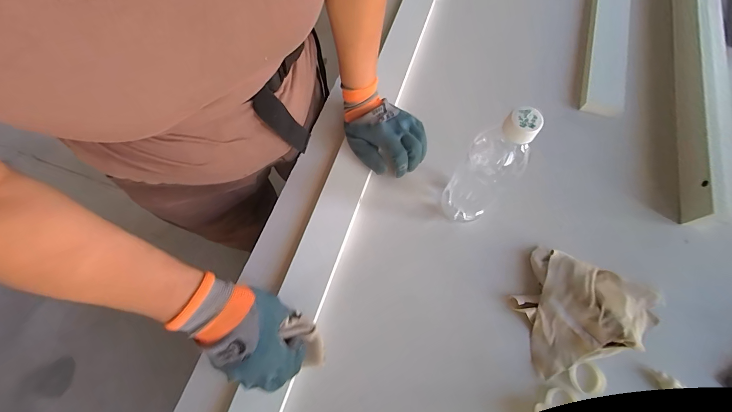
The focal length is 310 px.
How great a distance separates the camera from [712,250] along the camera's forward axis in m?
0.455

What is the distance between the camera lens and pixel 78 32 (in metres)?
0.154

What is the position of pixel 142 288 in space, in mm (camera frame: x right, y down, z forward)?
(-212, 78, 294)

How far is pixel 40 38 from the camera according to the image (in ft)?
0.485

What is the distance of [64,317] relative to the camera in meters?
1.289

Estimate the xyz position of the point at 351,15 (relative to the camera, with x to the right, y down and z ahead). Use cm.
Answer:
(-1.7, -22.8, 37.2)

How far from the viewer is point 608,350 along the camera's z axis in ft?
1.278

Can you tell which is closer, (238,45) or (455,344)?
(238,45)

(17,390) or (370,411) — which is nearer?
(370,411)

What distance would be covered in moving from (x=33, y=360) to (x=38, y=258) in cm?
147.8

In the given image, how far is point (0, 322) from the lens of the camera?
1.258 metres

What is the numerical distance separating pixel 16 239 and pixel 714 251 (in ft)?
2.675

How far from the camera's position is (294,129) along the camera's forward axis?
418 mm

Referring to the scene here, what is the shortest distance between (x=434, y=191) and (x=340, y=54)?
25.0cm

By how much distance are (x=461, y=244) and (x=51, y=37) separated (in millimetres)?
458

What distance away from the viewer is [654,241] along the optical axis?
0.478 meters

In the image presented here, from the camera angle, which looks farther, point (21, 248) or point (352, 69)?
point (352, 69)

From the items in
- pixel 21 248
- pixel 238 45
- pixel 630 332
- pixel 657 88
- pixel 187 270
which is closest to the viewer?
pixel 238 45

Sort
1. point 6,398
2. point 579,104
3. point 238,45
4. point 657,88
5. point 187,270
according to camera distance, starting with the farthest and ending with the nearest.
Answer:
1. point 6,398
2. point 657,88
3. point 579,104
4. point 187,270
5. point 238,45

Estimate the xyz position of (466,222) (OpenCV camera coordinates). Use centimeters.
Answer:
(15.3, 2.4, 47.3)

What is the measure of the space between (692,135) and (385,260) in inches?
21.80

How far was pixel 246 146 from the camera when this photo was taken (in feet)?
1.269

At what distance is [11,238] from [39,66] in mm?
172
